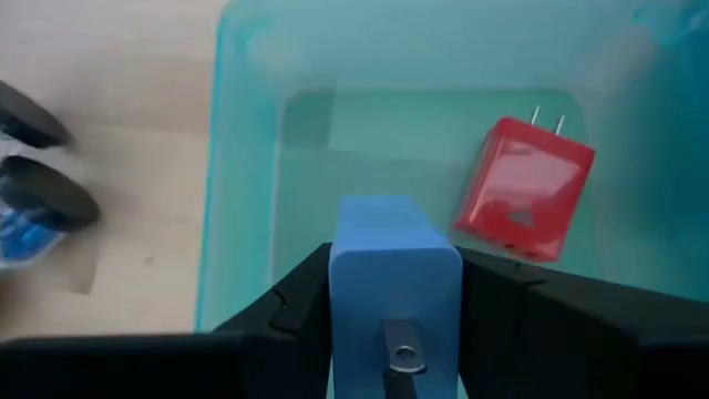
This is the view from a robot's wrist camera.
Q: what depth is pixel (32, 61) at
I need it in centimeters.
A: Pixel (32, 61) sits about 21.5 cm away.
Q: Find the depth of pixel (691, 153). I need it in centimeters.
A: That's 17.5 cm.
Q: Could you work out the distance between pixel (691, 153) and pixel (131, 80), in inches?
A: Best guess: 11.9 in.
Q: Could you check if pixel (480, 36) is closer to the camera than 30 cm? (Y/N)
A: Y
